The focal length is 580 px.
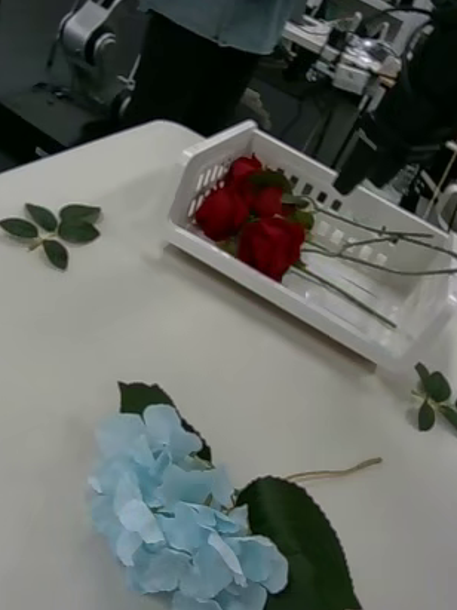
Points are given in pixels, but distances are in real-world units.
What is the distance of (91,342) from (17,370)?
0.084 meters

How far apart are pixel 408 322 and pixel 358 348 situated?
108 millimetres

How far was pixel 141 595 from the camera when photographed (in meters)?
0.389

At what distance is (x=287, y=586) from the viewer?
357mm

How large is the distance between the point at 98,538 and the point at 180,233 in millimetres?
396

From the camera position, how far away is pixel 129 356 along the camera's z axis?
1.860 ft

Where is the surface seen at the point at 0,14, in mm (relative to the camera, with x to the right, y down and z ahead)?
(-1461, -1870, 3657)

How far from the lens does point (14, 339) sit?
52.5 centimetres

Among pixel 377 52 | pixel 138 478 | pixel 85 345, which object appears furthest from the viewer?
pixel 377 52

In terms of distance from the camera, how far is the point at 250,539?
36.4 cm

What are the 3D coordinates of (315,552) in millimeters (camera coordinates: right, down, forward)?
(57, 162, 382)

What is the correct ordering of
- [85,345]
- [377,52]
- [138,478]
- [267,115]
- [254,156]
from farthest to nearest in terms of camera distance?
[267,115] > [377,52] > [254,156] > [85,345] > [138,478]

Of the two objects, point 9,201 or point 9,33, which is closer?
point 9,201

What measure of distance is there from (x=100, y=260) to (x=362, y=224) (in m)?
0.421

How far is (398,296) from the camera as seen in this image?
34.14 inches

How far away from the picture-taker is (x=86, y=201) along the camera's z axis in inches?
30.21

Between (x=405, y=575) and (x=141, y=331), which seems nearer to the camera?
(x=405, y=575)

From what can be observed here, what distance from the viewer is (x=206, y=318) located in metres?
0.666

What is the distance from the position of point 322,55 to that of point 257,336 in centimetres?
240.1

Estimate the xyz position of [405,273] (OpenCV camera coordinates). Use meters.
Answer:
(0.263, -0.046, 0.875)

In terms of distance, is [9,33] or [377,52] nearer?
[377,52]

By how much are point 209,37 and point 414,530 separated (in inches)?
46.69

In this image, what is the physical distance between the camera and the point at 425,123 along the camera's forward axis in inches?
21.55
